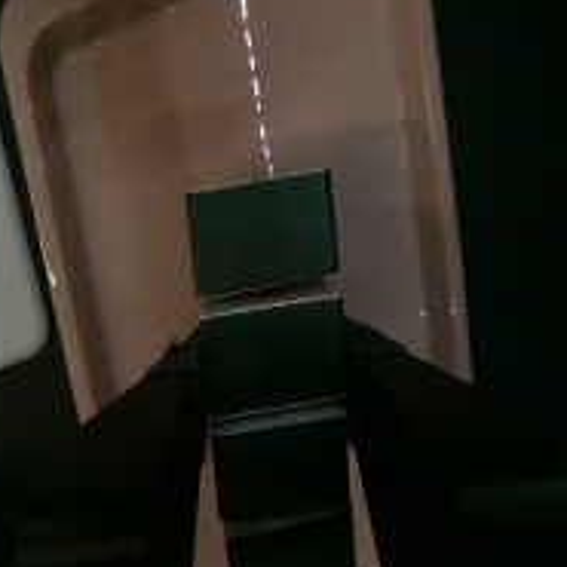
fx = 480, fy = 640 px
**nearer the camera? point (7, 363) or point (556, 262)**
Point (7, 363).

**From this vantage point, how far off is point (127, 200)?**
17.5cm.

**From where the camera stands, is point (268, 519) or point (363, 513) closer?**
Point (268, 519).

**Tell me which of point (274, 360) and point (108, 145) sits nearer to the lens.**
Point (274, 360).

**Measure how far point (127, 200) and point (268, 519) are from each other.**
10.4cm.

